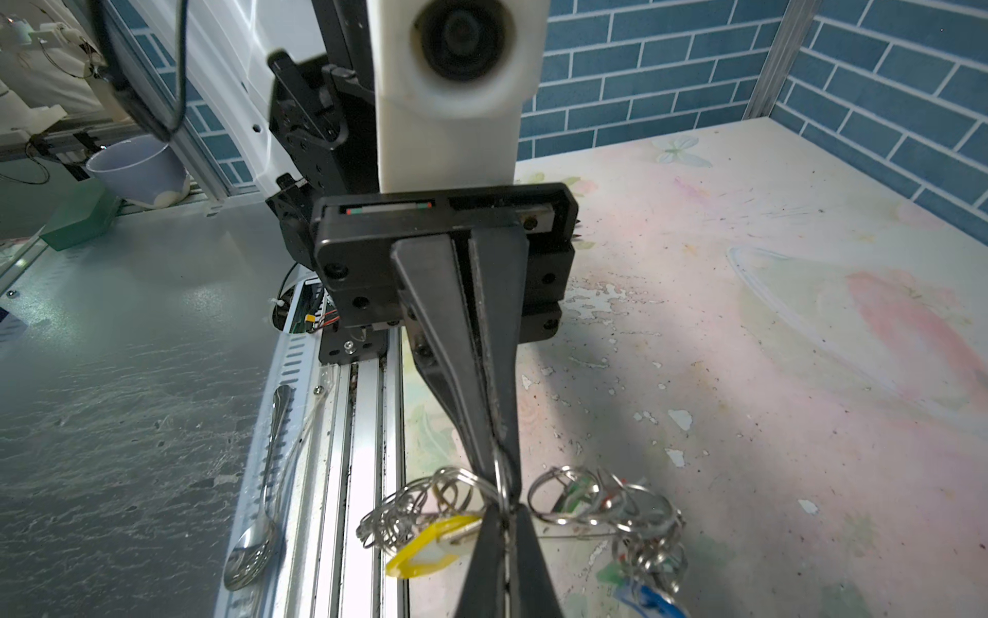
Please tell me the depth of the spoon near column 251, row 552 as seen from the camera. Answer in a sentence. In camera coordinates, the spoon near column 251, row 552 has a depth of 25.6 cm.
Q: in the tool frame, how should the end effector translate to align with the spoon near column 251, row 552? Answer in a sentence. Depth aside, aligning with the spoon near column 251, row 552 needs a move of 18.3 cm to the left and 16.8 cm down.
